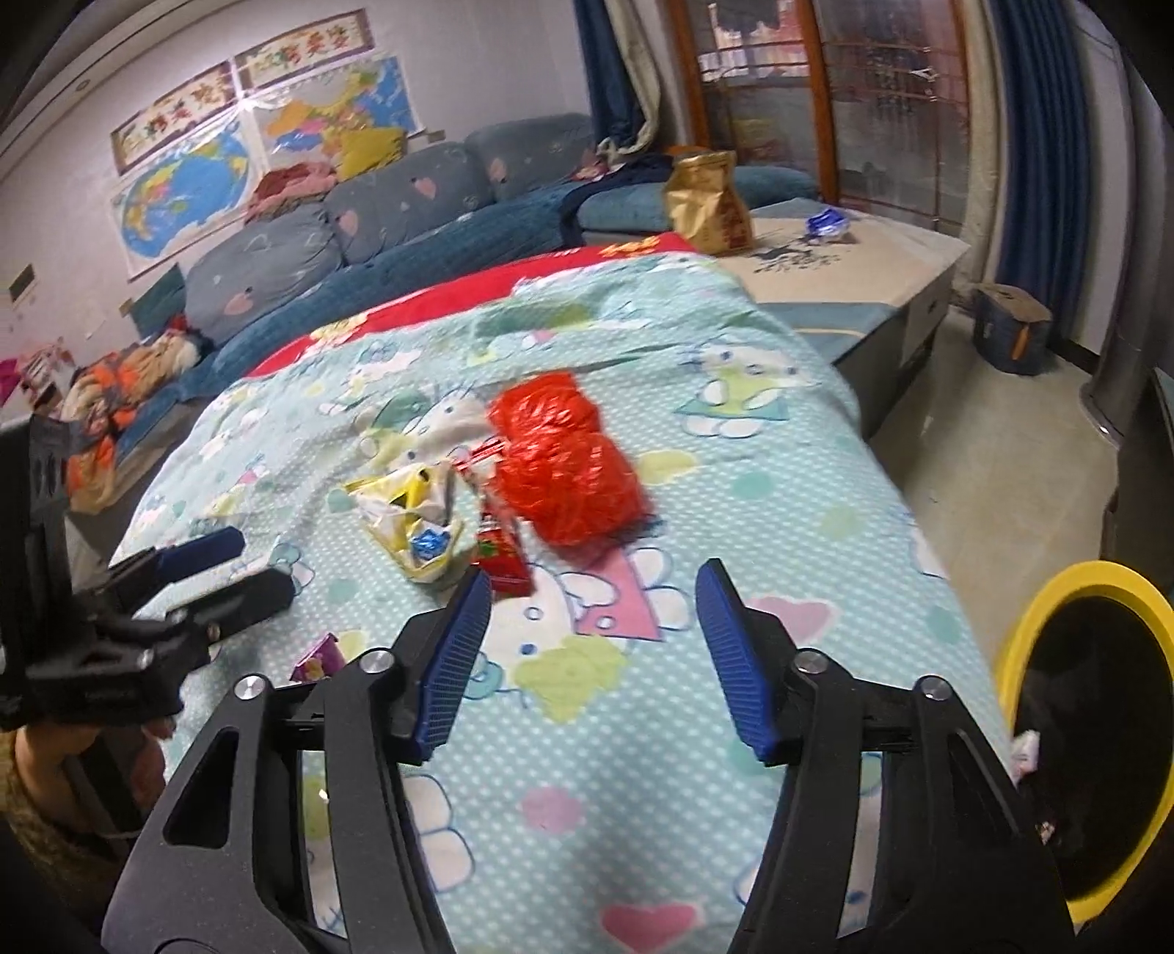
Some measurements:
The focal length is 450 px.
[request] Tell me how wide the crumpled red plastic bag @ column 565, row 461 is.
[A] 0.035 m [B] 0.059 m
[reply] B
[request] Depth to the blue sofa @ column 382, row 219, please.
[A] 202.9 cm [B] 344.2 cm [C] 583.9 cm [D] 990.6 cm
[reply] A
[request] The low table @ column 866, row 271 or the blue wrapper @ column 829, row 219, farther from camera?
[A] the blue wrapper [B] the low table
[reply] A
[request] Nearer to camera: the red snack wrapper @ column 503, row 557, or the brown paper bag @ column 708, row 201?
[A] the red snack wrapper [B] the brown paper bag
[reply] A
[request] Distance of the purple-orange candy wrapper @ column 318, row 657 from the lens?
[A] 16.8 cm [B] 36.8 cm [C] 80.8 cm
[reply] A
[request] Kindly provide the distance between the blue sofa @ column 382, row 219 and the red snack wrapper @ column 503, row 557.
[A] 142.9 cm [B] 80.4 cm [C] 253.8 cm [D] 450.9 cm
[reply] C
